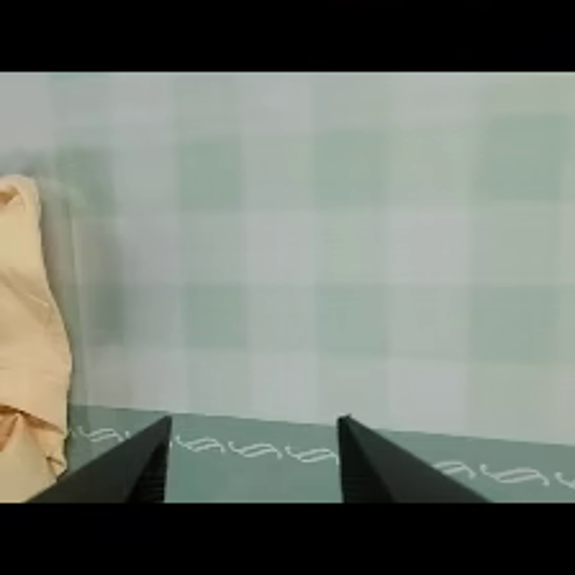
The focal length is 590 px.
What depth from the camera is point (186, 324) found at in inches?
13.92

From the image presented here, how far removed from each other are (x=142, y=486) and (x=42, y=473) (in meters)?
0.257

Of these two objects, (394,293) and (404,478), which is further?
(394,293)

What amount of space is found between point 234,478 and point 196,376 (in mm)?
68

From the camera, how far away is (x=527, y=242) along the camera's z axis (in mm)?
287

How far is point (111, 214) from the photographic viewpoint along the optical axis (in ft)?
1.165

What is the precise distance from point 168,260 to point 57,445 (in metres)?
0.148

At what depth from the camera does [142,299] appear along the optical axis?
35.9cm

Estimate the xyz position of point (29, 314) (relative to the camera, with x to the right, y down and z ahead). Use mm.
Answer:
(-141, -3, 378)

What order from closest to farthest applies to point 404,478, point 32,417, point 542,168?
point 404,478 → point 542,168 → point 32,417

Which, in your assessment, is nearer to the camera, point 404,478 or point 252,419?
point 404,478

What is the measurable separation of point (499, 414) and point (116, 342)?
226 millimetres

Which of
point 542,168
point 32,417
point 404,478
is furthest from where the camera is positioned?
point 32,417

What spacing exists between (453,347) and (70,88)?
10.37 inches

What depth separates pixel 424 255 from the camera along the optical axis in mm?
303

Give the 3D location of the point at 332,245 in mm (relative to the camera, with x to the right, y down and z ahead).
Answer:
(45, -40, 317)

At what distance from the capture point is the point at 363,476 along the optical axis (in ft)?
0.548

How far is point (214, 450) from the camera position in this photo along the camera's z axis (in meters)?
0.365

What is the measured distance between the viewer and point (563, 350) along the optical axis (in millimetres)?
290

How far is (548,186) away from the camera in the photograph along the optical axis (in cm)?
28.0

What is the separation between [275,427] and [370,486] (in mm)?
190

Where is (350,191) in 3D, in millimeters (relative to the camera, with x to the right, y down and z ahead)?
(53, -67, 309)
